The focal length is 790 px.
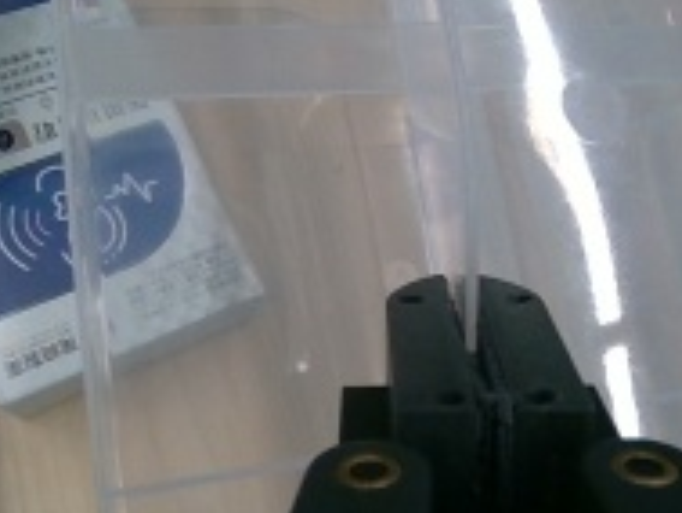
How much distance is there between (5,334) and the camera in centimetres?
24.3

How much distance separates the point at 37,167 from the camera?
25.9cm

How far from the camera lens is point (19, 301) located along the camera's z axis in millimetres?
246

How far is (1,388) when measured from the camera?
0.239 metres

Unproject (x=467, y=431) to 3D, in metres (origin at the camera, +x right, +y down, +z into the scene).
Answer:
(0.013, 0.018, 0.078)

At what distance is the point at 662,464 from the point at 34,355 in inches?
8.32

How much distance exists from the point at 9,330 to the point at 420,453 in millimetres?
198

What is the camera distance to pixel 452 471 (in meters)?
0.078

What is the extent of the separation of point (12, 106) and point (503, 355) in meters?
0.223

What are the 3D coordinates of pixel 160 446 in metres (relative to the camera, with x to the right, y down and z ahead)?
(-0.061, 0.065, 0.270)

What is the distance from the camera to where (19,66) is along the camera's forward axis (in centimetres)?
26.7

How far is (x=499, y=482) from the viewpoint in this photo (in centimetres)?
7.9

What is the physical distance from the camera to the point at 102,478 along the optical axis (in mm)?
264

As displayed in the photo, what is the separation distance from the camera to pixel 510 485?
0.256 feet

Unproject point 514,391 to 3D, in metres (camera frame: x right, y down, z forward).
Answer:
(0.018, 0.014, 0.080)
